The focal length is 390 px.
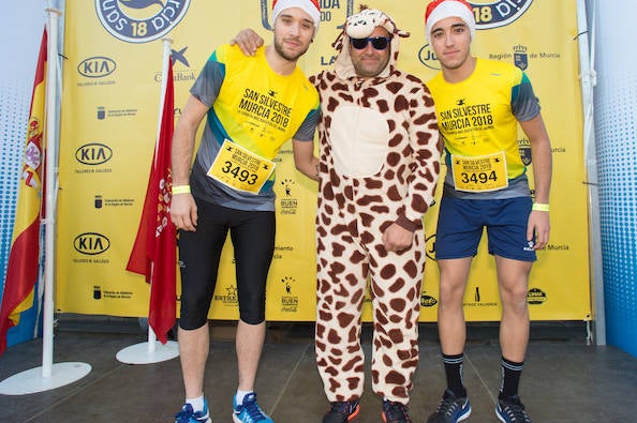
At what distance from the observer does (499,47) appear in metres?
3.02

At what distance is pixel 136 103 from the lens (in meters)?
3.40

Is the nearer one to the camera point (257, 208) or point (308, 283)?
point (257, 208)

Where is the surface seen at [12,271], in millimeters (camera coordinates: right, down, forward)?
(-1881, 354, 2590)

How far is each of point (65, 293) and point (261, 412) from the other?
97.2 inches

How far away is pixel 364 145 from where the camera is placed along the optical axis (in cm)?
174

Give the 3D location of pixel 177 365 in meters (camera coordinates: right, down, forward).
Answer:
(-0.96, 1.05, 2.86)

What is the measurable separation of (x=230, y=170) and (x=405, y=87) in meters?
0.91

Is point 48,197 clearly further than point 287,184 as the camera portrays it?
No

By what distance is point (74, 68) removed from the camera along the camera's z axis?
3.50 meters

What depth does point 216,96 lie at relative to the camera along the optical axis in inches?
72.0

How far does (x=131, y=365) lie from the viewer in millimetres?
2909

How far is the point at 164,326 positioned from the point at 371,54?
203cm

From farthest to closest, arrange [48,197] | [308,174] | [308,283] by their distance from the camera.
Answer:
[308,283] → [48,197] → [308,174]

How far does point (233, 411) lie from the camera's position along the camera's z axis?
2169mm

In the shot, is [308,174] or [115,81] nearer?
[308,174]

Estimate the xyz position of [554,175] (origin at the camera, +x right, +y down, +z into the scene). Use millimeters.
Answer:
(1910, -303, 2981)

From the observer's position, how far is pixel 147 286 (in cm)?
342

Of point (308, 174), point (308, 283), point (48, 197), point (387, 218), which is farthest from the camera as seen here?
point (308, 283)

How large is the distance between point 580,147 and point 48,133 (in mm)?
3858

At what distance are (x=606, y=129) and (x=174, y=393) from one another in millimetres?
3558

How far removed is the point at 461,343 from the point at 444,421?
365mm

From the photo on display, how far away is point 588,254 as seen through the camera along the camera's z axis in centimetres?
298
